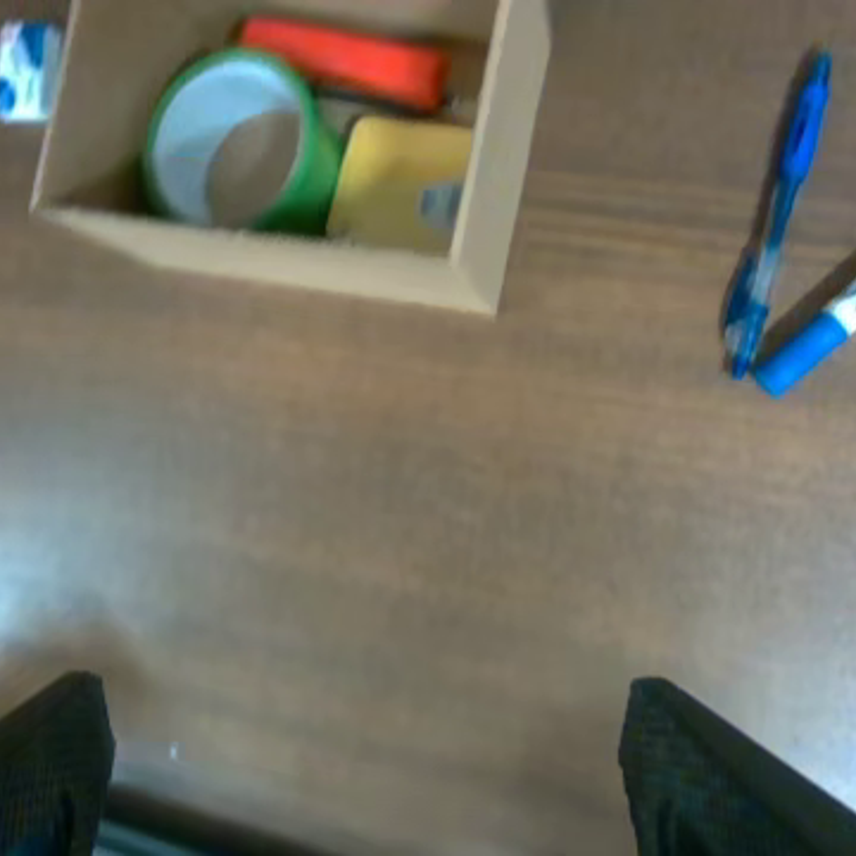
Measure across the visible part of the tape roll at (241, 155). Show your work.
True size ≈ 9.2 cm
Opposite edges: (150, 131), (337, 147)
Apparent size = √((337 − 150)² + (147 − 131)²) = 188 px
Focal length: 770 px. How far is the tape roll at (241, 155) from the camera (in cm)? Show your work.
Distance from the camera = focal length × true size / apparent size = 770 × 9.2 / 188 = 37.7 cm
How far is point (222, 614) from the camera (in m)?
0.407
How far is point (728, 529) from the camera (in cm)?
33.7
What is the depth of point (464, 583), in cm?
37.0
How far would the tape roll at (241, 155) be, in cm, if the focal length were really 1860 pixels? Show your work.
Distance from the camera = focal length × true size / apparent size = 1860 × 9.2 / 188 = 91.0 cm
